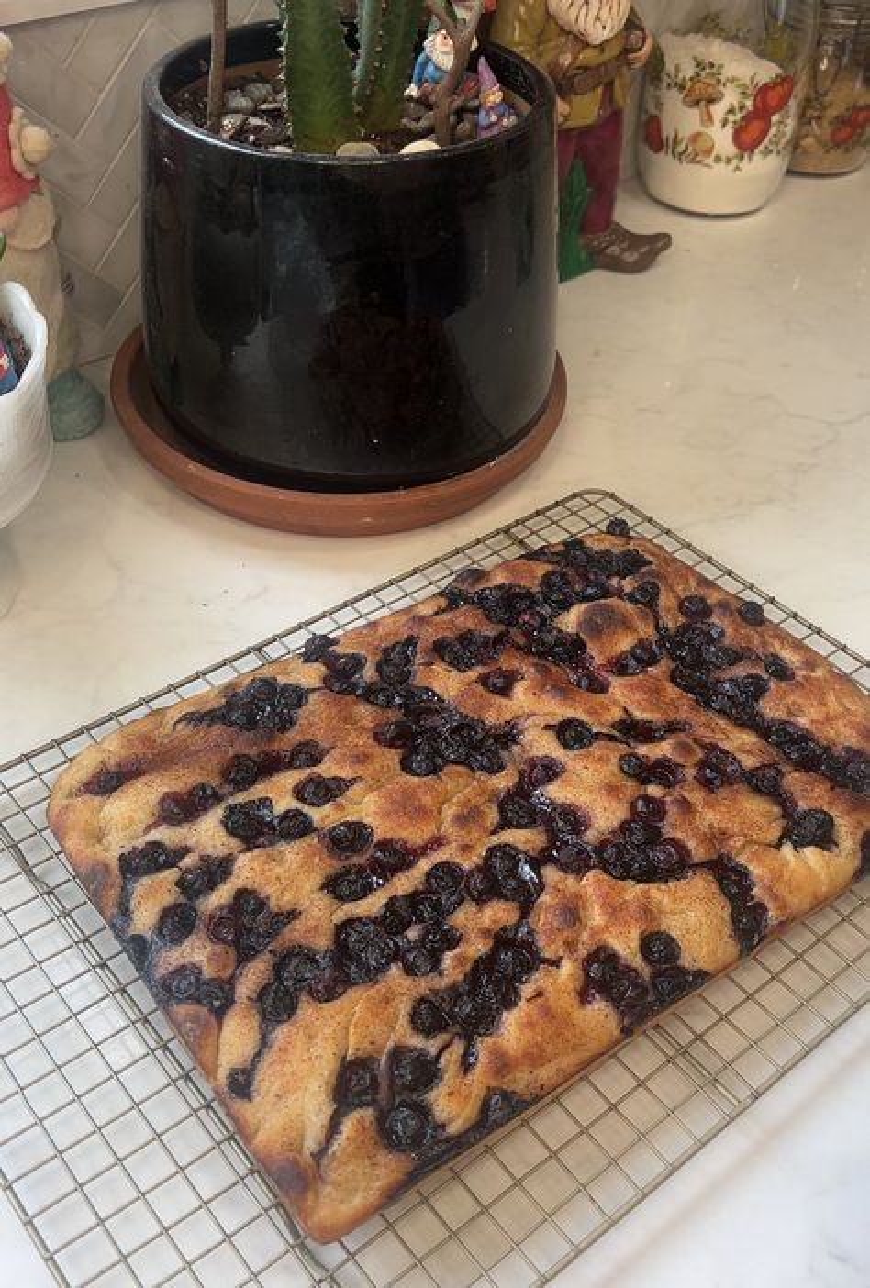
Input: What's the range from the camera to the small ceramic figurine at (492, 103)? A rough figure will do. Write numbers in words.
Output: Thirty-eight inches.
Input: So how far is the black ceramic planter at (349, 290) from the small ceramic figurine at (492, 103)? A rough figure will do. Write numbers in words.
Output: Six inches.
Input: Give me the range from the camera to the black ceramic planter. A rough figure will do. Write numbers in words.
Output: Thirty-six inches.
Input: How far from the camera would you say the terracotta saucer is? A rough figure will do. Write numbers in words.
Output: Thirty-nine inches.
